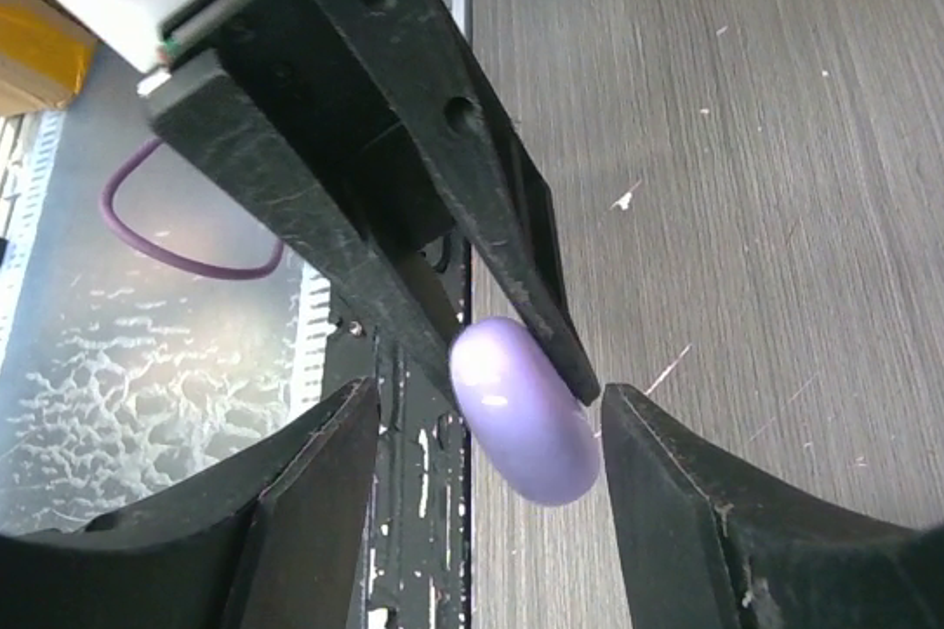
**Question:** Grasp planning: width of the lilac disc? Use centimetres.
**Answer:** 2.4 cm.

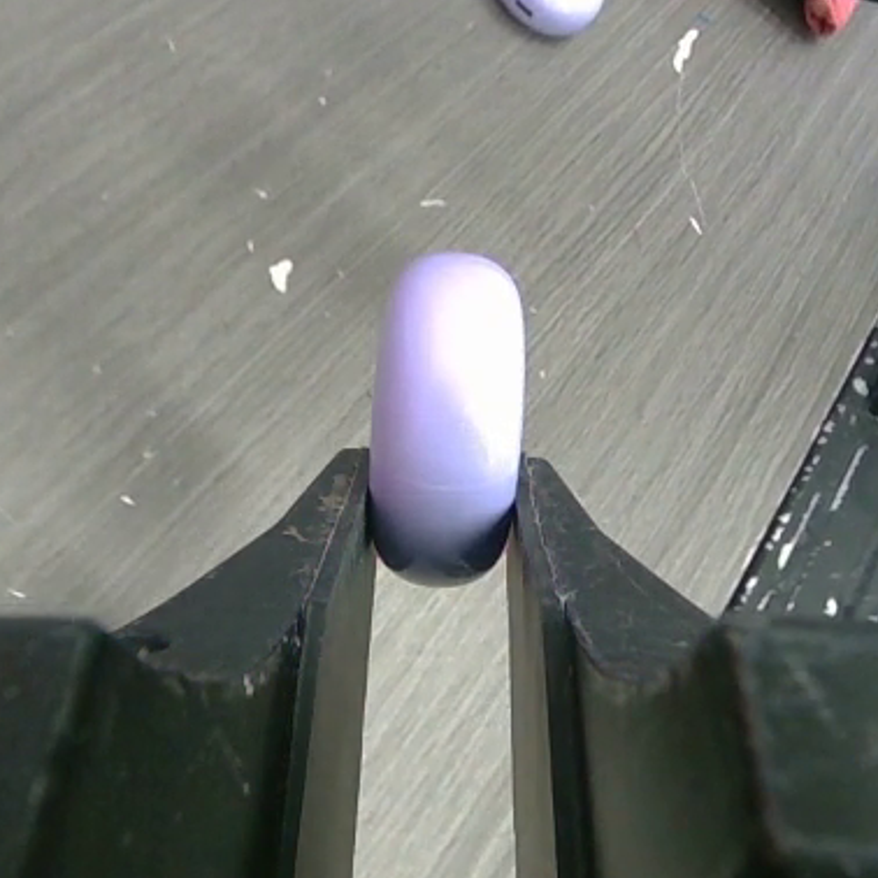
**Question:** Grasp planning: width of the lilac earbud at (449, 377)? Use centimetres.
**Answer:** 1.9 cm.

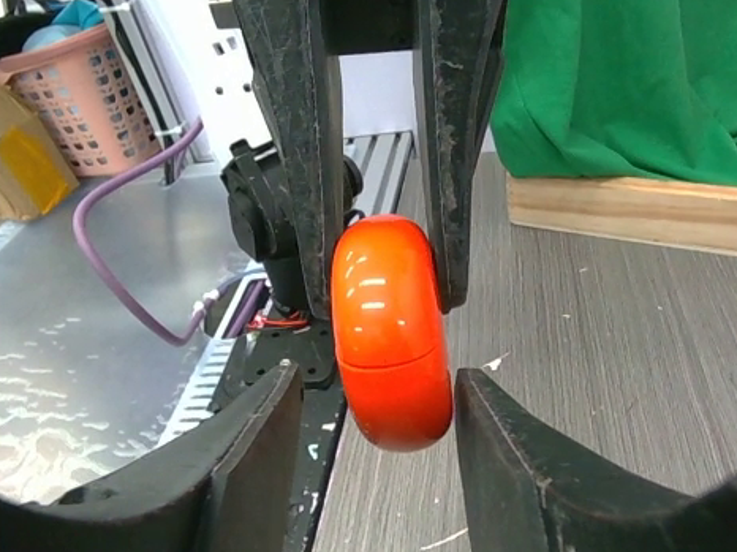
**Question:** Grasp planning: width of the orange charging case? Use centimetres.
**Answer:** 2.0 cm.

